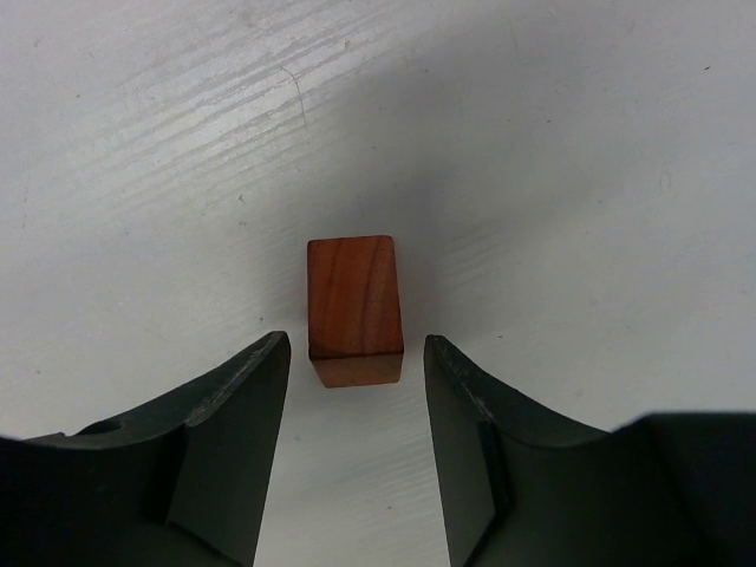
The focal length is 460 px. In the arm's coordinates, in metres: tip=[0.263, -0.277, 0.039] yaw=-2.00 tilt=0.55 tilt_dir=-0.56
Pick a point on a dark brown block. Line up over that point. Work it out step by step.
Dark brown block: at (352, 288)
Spot straight below the gripper: (356, 343)
Offset right in the image ≈ -0.001 m
Offset up in the image ≈ 0.017 m
Image right, in the arm's axes = (cos(yaw), sin(yaw)) = (cos(-2.00), sin(-2.00)) = (-0.416, -0.909)
Image up, in the arm's axes = (-sin(yaw), cos(yaw)) = (0.909, -0.416)
Move = offset right × image right + offset up × image up = -0.001 × (-0.416, -0.909) + 0.017 × (0.909, -0.416) = (0.016, -0.006) m
New position = tip + move = (0.263, -0.277) + (0.016, -0.006) = (0.279, -0.283) m
Length of the move = √(0.016² + (-0.006)²) = 0.017 m
Lined up before moving (within 0.02 m)? 0.017 < 0.02, so yes
